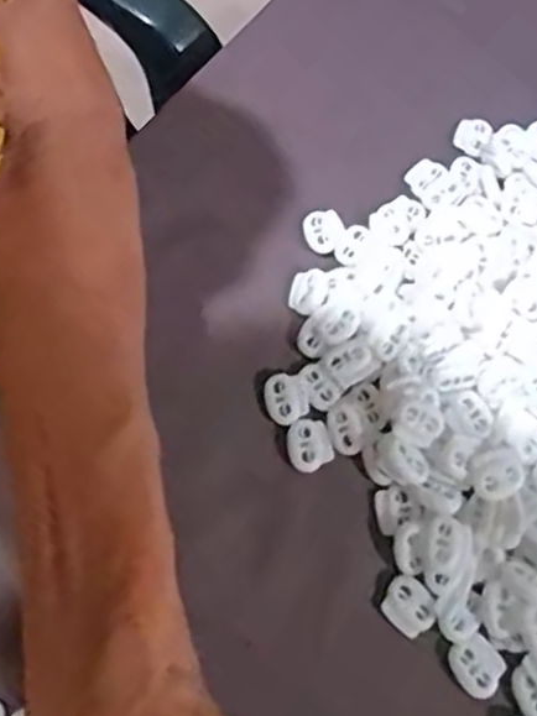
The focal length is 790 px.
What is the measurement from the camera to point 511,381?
0.34 meters

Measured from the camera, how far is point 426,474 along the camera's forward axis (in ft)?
1.12

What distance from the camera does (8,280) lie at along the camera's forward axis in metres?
0.28

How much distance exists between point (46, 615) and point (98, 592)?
0.02m

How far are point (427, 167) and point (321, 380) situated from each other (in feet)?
0.41

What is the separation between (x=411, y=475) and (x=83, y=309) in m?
0.15

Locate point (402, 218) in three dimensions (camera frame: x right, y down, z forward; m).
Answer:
(0.066, -0.069, 0.377)

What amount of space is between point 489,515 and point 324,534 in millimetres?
70

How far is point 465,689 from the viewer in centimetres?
33.4

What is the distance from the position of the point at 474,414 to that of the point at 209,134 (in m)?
0.19

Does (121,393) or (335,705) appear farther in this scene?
(335,705)

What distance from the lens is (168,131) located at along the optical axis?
39.1 centimetres

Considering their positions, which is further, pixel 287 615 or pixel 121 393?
pixel 287 615

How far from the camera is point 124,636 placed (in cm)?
21.6

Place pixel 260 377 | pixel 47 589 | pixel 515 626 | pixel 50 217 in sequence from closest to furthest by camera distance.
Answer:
pixel 47 589 < pixel 50 217 < pixel 515 626 < pixel 260 377

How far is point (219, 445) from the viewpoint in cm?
35.9

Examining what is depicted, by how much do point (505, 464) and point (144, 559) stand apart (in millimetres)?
170

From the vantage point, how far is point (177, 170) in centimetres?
38.7

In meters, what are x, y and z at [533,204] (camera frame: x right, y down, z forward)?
(0.132, -0.076, 0.377)

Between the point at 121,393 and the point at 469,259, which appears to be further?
the point at 469,259

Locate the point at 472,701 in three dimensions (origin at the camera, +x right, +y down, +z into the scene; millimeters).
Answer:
(82, 133, 334)

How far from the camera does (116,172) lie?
0.29 metres

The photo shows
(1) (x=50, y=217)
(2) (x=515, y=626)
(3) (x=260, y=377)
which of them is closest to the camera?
(1) (x=50, y=217)
